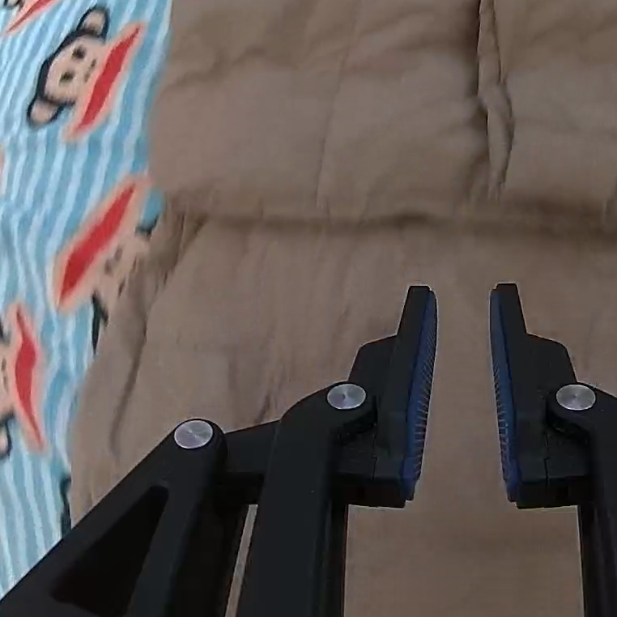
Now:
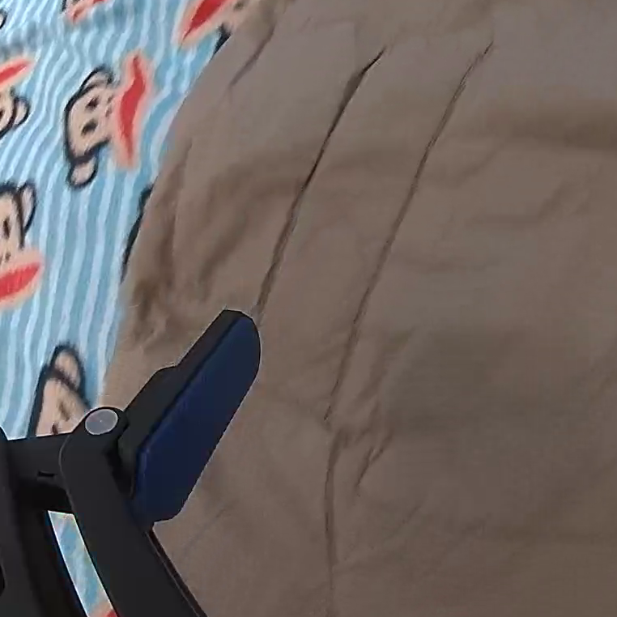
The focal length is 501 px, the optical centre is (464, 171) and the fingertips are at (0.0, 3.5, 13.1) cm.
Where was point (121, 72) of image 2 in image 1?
[9, 323]
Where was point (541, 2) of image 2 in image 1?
[454, 333]
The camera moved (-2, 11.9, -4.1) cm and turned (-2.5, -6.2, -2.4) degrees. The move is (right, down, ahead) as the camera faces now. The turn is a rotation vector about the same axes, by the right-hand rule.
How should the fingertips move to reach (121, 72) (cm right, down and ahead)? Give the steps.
Match in image 1: (9, 323)
Lens distortion: too large to triangulate
Depth by eye: about 23.1 cm
Right of the camera: about -19.4 cm
Down from the camera: about -5.6 cm
From the fingertips = (right, down, depth) - fingertips = (-19.4, -5.6, 23.1) - (0.0, 3.5, 13.1) = (-19.4, -9.1, 10.0) cm
Between the fingers? no
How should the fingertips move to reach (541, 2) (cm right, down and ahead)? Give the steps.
Match in image 1: (454, 333)
Lens distortion: small
Without the rotation = (454, 333) rotated by (2.5, 6.2, 2.4) degrees = (502, 310)
Shift in y = 310 - 2 = 308 px
Pixels from centre = 310 - 171 = 139 px
Depth = (focal length * move down - pixels from centre * move ahead) / shift = (501 * 11.9 - 139 * (-4.1)) / 308 = (5961.9 - (-569.9)) / 308 = 6531.8 / 308 = 21.2 cm
Right of the camera: about 3.4 cm
Down from the camera: about -7.5 cm
From the fingertips = (right, down, depth) - fingertips = (3.4, -7.5, 21.2) - (0.0, 3.5, 13.1) = (3.4, -11.0, 8.1) cm
Between the fingers? no
